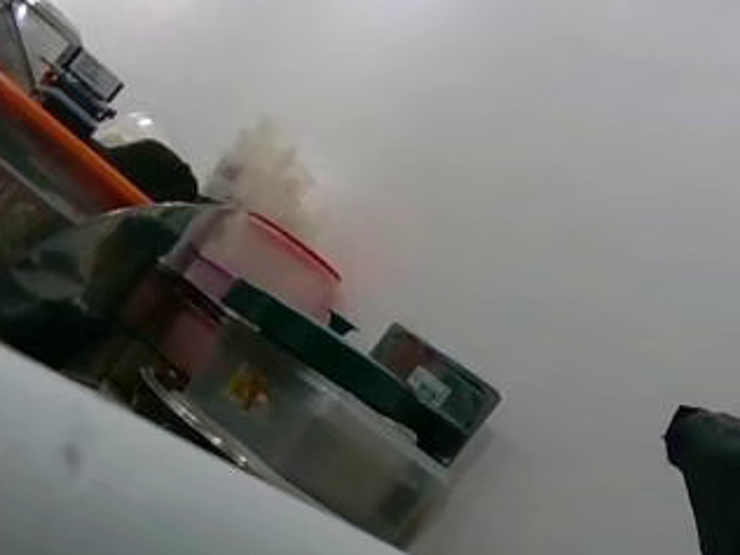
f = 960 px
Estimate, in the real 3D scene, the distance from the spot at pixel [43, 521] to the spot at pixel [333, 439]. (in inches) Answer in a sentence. Taking depth into account, the spot at pixel [43, 521] and the spot at pixel [333, 439] are 44.0 in apart.
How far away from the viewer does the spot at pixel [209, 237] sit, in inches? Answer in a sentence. The range from the camera to the spot at pixel [209, 237] is 60.4 in.
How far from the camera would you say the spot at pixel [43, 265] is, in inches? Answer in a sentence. Looking through the camera, the spot at pixel [43, 265] is about 52.7 in away.
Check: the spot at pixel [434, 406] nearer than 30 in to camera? No
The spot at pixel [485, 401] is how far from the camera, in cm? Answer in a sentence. Looking through the camera, the spot at pixel [485, 401] is about 136.9 cm away.
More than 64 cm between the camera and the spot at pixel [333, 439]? Yes
